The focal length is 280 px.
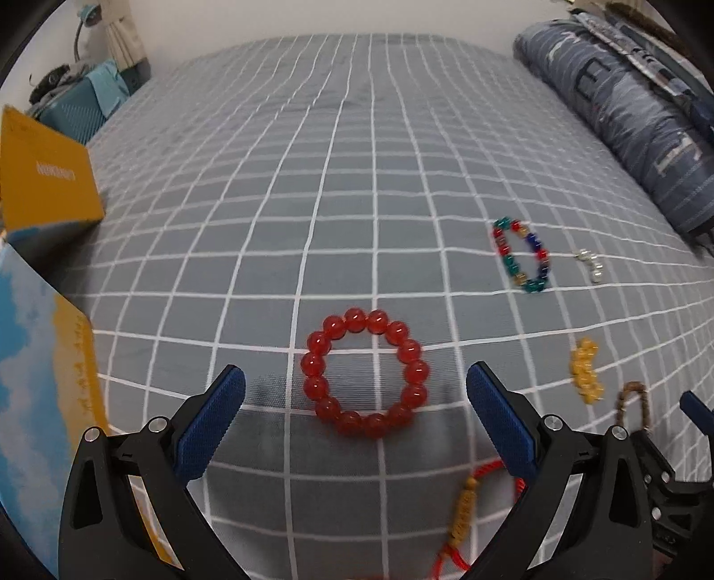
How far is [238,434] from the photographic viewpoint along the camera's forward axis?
0.420ft

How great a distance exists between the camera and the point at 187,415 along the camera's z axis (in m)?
0.07

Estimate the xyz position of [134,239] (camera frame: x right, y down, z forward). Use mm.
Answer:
(-224, -55, 209)

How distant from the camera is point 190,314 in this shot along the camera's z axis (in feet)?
0.55

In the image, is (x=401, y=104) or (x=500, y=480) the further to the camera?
(x=401, y=104)

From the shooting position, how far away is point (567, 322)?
0.533 ft

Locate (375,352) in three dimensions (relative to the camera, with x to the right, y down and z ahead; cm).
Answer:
(1.2, 3.4, 15.5)

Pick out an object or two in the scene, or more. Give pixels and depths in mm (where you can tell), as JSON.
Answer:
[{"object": "grey checked bedspread", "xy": [357, 178], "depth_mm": 249}, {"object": "red bead bracelet", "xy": [366, 372]}, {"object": "lamp", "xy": [91, 15]}, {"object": "open cardboard box", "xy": [45, 312]}]

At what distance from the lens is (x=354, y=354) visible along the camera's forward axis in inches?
6.10

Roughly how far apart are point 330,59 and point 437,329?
0.74m

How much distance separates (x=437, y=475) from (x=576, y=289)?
18.7 cm

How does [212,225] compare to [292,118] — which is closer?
[212,225]

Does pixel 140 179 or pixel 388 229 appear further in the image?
pixel 140 179

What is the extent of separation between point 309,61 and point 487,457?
827mm

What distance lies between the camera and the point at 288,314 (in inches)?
6.64

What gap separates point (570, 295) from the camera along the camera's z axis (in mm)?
175

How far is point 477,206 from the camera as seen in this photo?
0.23m

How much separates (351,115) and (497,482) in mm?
445
